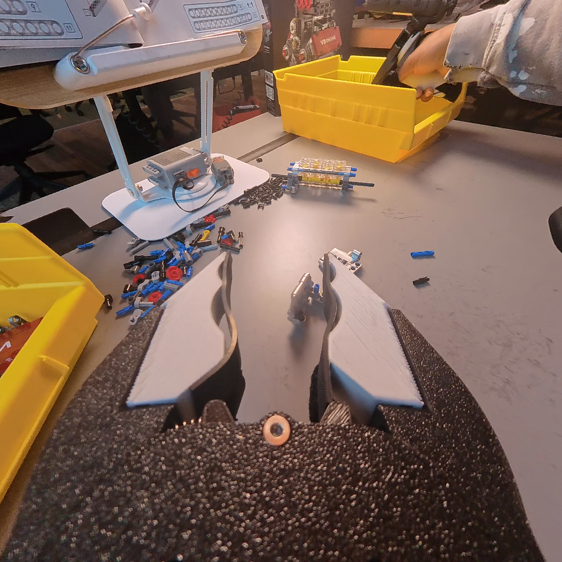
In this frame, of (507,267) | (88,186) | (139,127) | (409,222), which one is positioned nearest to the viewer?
(507,267)

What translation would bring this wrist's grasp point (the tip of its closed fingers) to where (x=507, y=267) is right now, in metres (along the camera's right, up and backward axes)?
(0.237, 0.000, -0.094)

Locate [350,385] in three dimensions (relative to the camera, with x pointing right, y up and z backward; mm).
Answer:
(20, -30, -66)

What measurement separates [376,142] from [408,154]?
0.068m

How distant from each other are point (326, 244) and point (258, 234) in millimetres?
86

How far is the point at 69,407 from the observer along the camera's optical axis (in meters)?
0.060

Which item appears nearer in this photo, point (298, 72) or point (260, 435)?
point (260, 435)

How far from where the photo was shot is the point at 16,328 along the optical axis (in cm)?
20.0

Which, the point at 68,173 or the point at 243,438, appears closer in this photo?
the point at 243,438

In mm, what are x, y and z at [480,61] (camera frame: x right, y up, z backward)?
(282, 309, -333)

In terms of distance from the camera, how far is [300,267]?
25.9 centimetres

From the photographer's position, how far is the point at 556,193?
1.078 feet

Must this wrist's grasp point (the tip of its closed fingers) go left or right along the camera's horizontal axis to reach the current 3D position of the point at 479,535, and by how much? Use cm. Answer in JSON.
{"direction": "right", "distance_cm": 3.3}

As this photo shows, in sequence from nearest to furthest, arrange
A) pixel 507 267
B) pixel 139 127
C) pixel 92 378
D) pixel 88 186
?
pixel 92 378, pixel 507 267, pixel 88 186, pixel 139 127

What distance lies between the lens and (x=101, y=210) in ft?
1.146

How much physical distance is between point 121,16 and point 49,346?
0.874ft

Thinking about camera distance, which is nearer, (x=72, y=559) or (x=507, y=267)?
(x=72, y=559)

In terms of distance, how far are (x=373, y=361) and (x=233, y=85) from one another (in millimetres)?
2758

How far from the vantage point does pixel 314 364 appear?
0.190 meters

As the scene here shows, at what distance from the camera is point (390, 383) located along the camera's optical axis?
0.218ft

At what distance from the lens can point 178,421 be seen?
6.1 centimetres

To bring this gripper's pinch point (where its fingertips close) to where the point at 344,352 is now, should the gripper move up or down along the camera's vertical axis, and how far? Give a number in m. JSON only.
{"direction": "down", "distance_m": 0.037}

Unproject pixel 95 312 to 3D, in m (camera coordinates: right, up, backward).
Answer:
(-0.154, -0.026, -0.196)

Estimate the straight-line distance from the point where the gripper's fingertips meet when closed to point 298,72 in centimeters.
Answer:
53.0

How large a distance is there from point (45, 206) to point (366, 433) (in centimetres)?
51.4

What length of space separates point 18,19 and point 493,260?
43.5 centimetres

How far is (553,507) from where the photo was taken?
132mm
